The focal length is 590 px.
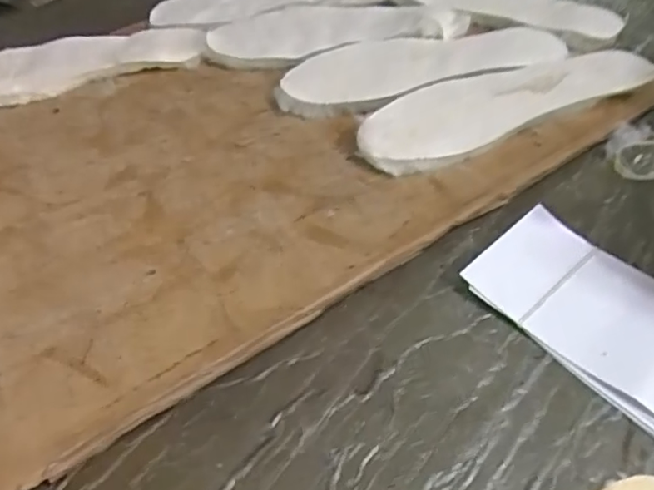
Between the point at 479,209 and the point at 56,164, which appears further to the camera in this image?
the point at 56,164

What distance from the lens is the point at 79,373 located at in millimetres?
386

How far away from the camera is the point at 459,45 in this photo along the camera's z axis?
591 mm

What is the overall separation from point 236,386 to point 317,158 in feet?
0.714

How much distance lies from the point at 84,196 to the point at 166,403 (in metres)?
0.221

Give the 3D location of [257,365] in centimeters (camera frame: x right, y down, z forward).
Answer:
(-4.6, 8.0, 39.0)

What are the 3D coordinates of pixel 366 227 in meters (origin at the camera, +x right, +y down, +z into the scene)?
(0.031, -0.014, 0.457)

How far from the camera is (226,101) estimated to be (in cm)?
59.1

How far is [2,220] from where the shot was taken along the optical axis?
1.606 feet

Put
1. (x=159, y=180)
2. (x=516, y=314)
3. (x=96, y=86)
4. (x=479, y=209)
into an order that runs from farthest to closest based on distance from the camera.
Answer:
(x=96, y=86) → (x=159, y=180) → (x=479, y=209) → (x=516, y=314)

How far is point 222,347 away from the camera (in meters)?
0.393

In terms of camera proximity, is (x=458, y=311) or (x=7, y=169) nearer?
(x=458, y=311)

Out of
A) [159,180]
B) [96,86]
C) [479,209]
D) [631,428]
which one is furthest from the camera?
[96,86]

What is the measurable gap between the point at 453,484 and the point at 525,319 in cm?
12.2

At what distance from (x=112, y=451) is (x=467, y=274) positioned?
0.839 ft

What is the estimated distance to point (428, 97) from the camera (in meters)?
0.541

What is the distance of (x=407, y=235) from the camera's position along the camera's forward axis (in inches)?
17.66

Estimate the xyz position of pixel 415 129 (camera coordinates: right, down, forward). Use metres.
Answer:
(0.076, -0.100, 0.509)

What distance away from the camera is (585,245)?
426 millimetres

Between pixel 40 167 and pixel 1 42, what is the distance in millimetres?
257

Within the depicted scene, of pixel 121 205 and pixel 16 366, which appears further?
pixel 121 205

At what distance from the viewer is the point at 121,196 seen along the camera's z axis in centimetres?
50.4

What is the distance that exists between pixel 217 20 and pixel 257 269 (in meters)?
0.357
